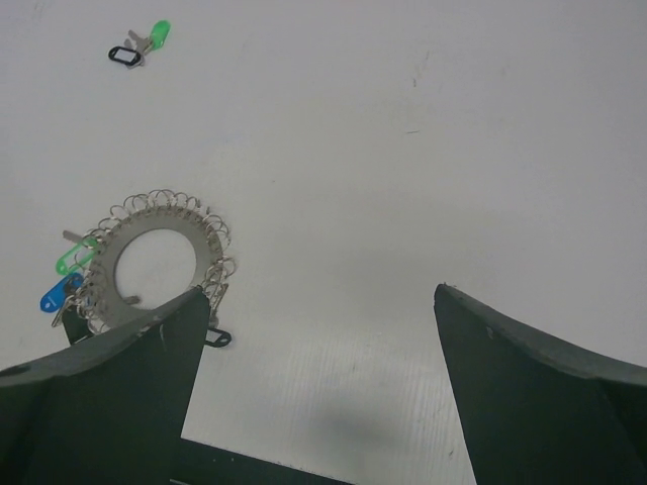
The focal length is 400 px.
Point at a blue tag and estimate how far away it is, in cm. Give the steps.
Position in the image: (53, 300)
Opposite edges: (42, 310), (79, 274)
Apparent size = √((79 - 42)² + (310 - 274)²) = 52 px
True size ≈ 5.0 cm
Depth = focal length × true size / apparent size = 400 × 5.0 / 52 = 38.5 cm
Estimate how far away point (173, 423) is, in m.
0.11
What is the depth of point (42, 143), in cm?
46.0
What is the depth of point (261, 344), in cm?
36.1
